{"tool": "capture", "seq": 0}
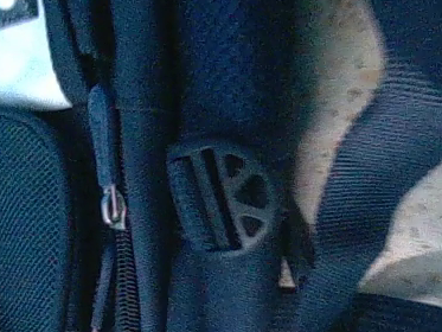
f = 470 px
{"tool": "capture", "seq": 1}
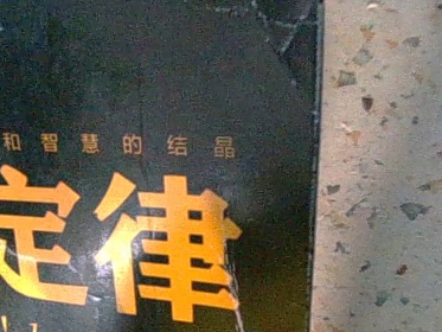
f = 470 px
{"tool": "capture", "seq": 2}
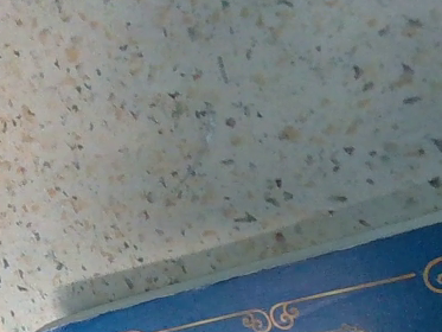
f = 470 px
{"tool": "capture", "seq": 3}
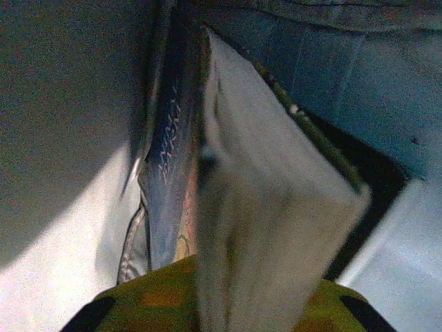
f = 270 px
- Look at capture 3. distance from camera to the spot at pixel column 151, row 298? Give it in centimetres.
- Estimated at 6.5 cm.
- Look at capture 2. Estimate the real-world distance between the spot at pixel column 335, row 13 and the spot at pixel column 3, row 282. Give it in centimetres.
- Best guess: 13.0 cm.
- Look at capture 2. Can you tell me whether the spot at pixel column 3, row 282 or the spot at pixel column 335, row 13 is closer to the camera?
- The spot at pixel column 335, row 13, it seems.
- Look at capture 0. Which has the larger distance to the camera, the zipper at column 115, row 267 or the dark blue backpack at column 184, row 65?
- The zipper, by depth.
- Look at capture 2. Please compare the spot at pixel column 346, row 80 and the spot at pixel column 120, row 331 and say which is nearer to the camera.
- I'd say the spot at pixel column 346, row 80.
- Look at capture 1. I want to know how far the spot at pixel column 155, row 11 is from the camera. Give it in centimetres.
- Depth: 7.6 cm.
